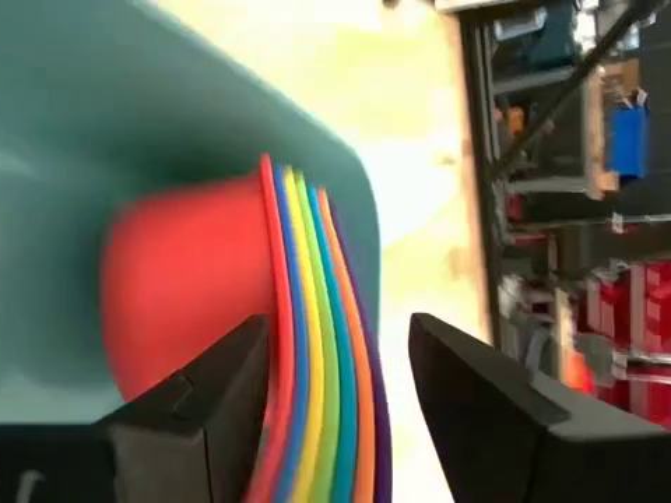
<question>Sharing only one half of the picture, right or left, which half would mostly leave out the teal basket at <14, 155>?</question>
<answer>Right</answer>
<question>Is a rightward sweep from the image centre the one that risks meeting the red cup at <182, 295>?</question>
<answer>No</answer>
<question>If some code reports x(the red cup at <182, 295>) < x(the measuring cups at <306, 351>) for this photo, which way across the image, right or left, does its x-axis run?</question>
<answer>Right</answer>
